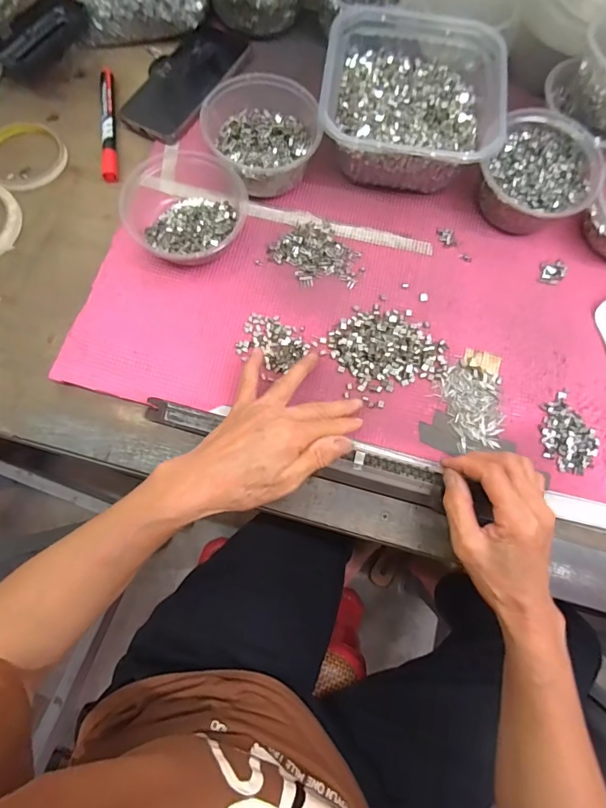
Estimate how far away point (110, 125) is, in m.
0.475
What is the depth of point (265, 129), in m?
0.413
